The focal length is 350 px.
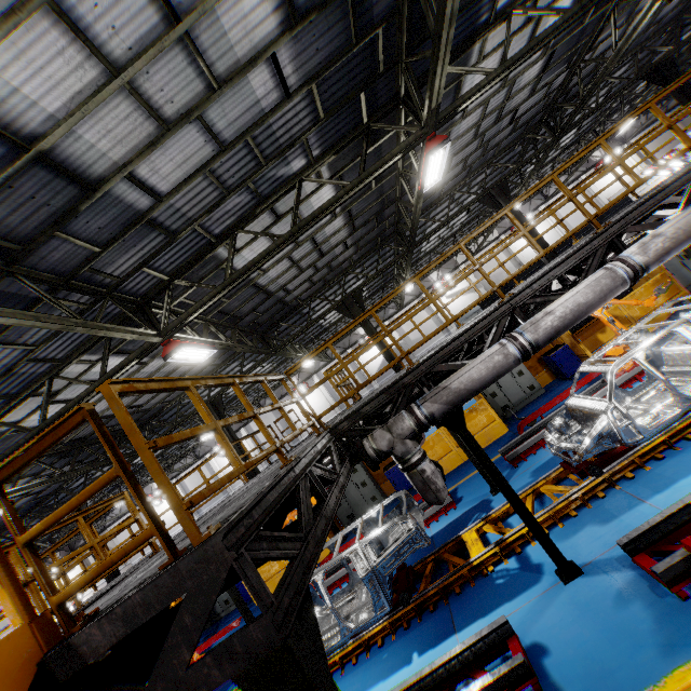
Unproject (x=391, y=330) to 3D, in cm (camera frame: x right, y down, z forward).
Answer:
(84, -27, 630)

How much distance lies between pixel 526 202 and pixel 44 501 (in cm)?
3771

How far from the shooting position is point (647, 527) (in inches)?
197

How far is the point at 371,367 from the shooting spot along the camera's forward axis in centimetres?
3002

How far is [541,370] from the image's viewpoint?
14805 millimetres

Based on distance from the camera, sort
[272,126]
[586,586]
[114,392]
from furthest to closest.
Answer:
[272,126], [586,586], [114,392]

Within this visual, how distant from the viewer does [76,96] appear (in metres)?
4.11

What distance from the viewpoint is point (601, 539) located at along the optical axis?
5859 mm

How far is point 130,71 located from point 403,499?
894cm

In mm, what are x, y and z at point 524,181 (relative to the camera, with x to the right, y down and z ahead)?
(9301, -8514, 17984)

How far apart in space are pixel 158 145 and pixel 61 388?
24.9 ft

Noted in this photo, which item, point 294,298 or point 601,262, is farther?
point 294,298

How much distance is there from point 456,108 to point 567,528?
883 centimetres

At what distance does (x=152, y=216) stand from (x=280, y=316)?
30.2 feet

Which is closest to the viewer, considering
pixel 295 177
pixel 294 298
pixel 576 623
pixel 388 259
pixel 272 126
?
pixel 576 623

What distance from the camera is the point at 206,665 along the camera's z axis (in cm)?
227

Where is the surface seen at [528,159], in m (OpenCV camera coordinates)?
(7.73, -7.87, 14.59)

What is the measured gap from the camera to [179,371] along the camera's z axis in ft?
44.6

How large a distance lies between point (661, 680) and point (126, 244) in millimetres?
9735

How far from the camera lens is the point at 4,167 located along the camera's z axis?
14.0 ft

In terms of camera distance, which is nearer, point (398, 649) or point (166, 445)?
point (166, 445)

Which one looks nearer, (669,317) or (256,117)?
(256,117)

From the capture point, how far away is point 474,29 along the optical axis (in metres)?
7.41
